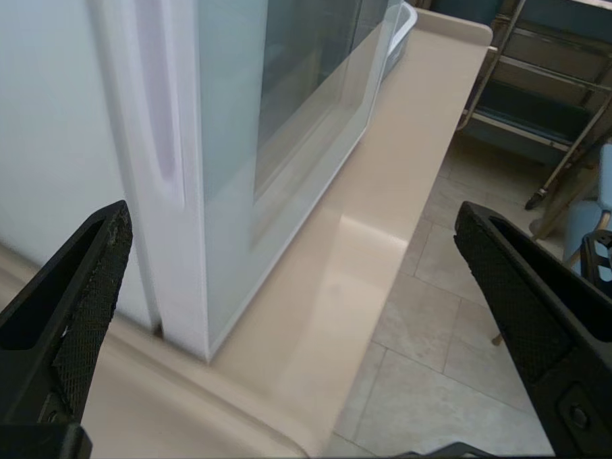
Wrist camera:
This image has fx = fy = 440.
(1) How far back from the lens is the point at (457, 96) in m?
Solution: The picture puts the point at (457, 96) at a depth of 0.72 m.
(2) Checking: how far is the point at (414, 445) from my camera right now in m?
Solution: The point at (414, 445) has a depth from the camera of 1.21 m.
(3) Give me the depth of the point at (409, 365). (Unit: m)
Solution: The point at (409, 365) appears at a camera distance of 1.37 m.
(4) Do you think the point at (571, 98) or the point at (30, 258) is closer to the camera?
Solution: Weighing the point at (571, 98) against the point at (30, 258) for camera distance, the nearer is the point at (30, 258).
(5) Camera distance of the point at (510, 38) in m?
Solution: The range from the camera to the point at (510, 38) is 1.75 m.
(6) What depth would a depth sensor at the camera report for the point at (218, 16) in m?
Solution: Measured from the camera, the point at (218, 16) is 0.16 m away.
